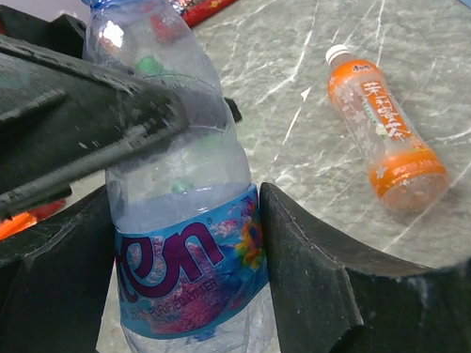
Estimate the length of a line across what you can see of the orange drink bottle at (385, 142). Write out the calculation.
Real span ≈ 22.1 cm
Edge pixels: (326, 54), (428, 207)
Span in pixels = sqrt((428 - 326)^2 + (207 - 54)^2) = 184 px
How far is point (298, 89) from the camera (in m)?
0.523
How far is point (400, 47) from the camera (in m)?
0.486
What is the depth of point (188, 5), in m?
0.701
